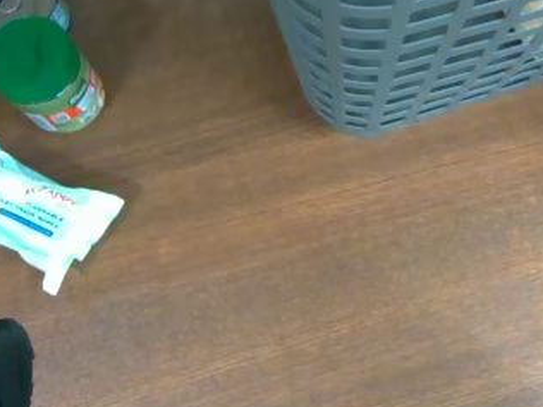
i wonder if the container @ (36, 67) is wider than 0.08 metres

No

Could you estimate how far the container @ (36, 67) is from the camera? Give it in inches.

16.3 inches

